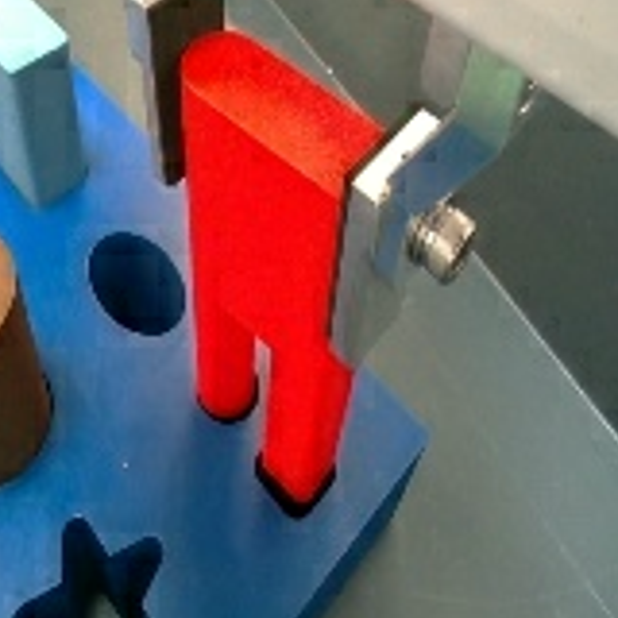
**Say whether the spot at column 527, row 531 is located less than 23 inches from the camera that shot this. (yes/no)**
Yes.

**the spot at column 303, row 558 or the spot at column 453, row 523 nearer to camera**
The spot at column 303, row 558.

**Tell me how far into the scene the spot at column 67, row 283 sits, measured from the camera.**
8.8 inches.

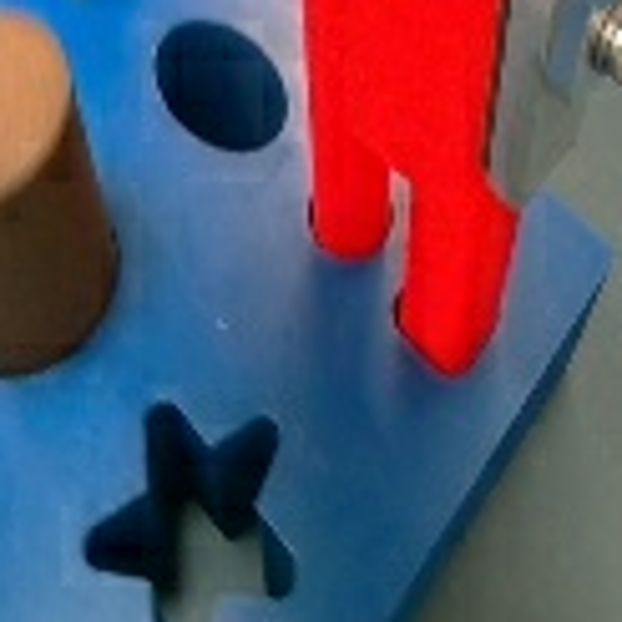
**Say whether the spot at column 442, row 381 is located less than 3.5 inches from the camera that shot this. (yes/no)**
No.

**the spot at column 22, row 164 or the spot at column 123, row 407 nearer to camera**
The spot at column 22, row 164.

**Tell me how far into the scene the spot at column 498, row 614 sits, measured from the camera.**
8.6 inches.

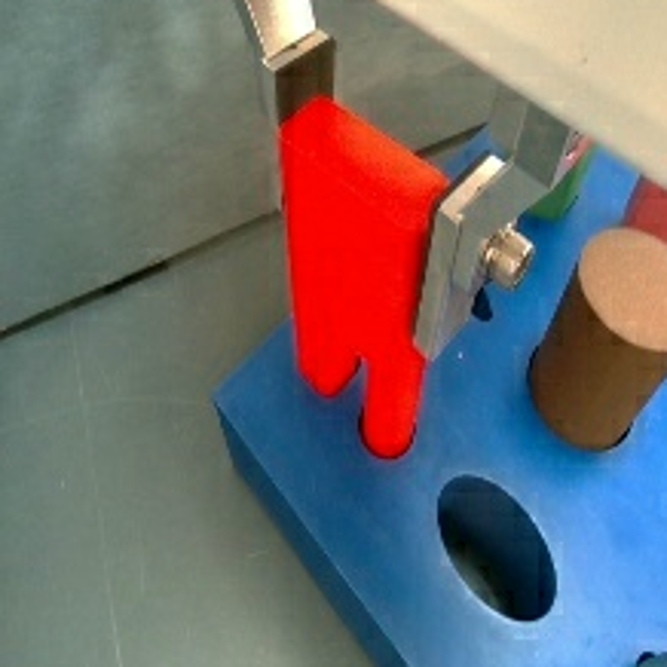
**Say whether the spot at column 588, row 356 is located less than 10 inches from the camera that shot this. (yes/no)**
Yes.

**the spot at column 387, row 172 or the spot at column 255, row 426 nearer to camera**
The spot at column 387, row 172.

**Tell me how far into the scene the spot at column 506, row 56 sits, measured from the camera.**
2.8 inches.

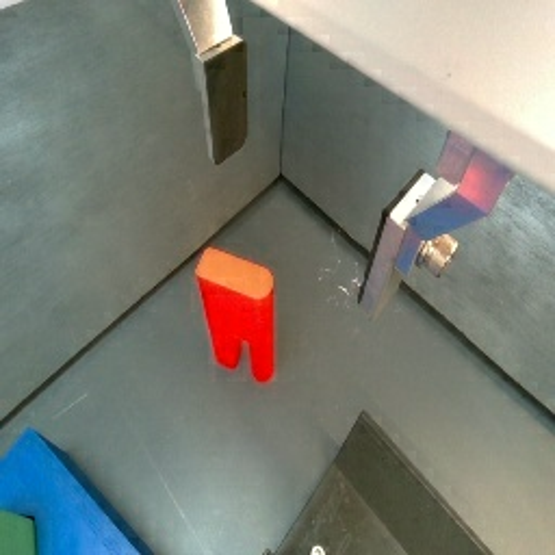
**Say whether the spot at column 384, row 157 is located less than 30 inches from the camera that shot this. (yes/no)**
Yes.

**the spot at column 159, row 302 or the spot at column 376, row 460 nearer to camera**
The spot at column 376, row 460.

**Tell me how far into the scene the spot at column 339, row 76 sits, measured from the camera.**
14.4 inches.

